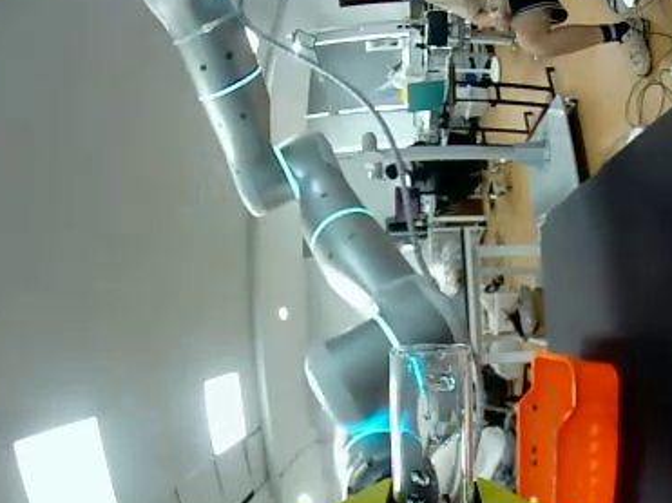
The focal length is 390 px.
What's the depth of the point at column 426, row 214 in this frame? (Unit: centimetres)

Somewhere near 498.7 cm.

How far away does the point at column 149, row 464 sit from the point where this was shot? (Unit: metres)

Approximately 1.916 m.

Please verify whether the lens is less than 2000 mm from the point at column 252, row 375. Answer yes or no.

no

